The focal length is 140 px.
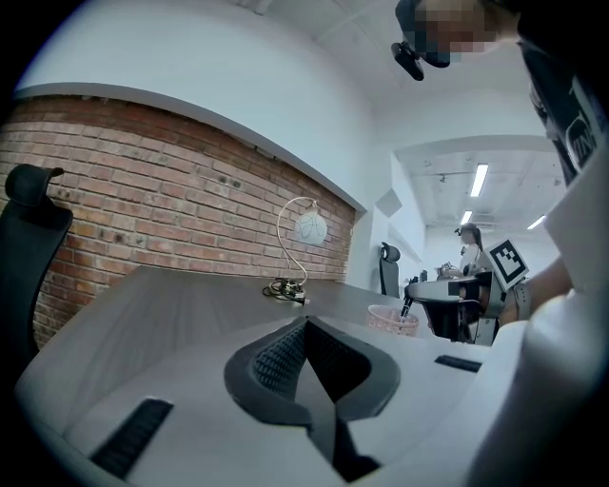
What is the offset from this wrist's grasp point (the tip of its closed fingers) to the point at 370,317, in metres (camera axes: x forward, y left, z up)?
(0.094, -0.099, -0.066)

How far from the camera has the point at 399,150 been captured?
1.187m

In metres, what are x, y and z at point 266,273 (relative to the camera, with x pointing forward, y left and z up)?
(0.776, 0.206, -0.167)

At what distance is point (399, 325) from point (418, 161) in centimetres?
338.1

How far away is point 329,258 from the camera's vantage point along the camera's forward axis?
3.691ft

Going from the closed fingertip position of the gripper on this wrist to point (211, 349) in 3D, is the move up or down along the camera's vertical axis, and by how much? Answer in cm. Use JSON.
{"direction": "down", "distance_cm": 10.1}

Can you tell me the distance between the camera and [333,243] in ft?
3.777

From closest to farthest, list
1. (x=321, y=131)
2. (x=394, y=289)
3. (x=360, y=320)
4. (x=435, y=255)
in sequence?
(x=360, y=320)
(x=321, y=131)
(x=394, y=289)
(x=435, y=255)

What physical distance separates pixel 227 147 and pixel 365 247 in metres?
1.219

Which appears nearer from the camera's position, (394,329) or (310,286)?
(394,329)

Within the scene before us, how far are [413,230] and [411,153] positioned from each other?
2238mm

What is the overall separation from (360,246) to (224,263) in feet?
3.534

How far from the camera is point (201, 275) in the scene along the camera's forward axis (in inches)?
20.62

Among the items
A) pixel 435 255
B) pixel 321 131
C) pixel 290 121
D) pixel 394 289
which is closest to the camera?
pixel 290 121

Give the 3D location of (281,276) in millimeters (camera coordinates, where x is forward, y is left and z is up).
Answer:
(840, 136, -196)

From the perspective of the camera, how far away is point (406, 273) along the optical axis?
10.365 feet

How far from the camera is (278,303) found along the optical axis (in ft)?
1.442

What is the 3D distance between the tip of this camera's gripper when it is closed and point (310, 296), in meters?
0.511

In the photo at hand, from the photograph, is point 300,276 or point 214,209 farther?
point 300,276

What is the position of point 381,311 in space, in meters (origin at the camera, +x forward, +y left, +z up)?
(0.229, -0.140, -0.124)

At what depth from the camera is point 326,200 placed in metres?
1.070

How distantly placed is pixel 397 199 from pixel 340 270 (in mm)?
893

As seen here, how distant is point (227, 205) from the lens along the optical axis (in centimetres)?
62.6

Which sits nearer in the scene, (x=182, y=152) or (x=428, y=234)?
(x=182, y=152)

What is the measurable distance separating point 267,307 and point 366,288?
1044mm

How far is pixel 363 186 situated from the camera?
46.62 inches

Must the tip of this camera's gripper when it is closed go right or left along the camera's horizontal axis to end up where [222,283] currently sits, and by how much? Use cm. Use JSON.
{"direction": "left", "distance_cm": 32.1}
